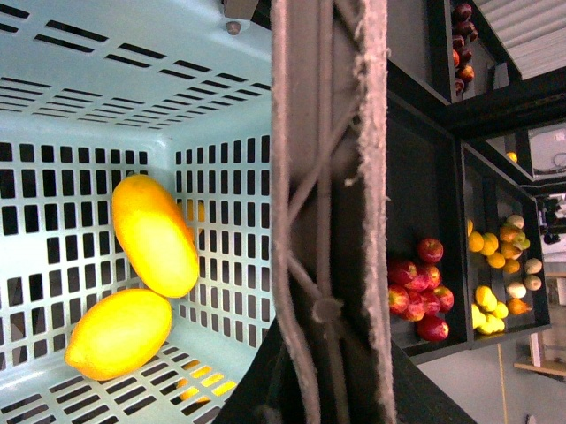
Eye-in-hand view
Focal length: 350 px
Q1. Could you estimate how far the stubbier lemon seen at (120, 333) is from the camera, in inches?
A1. Roughly 10.7 inches from the viewpoint.

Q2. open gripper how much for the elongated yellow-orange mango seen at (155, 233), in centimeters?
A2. It's about 5.5 centimeters across.

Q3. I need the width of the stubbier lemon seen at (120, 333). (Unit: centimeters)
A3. I'd say 6.3 centimeters.

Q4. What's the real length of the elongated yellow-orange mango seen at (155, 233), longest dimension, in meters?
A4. Looks like 0.110 meters.

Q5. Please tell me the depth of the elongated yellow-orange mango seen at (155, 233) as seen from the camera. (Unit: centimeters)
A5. That's 28.7 centimeters.

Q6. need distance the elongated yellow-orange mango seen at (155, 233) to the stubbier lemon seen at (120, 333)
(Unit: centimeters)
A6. It comes to 8.1 centimeters.

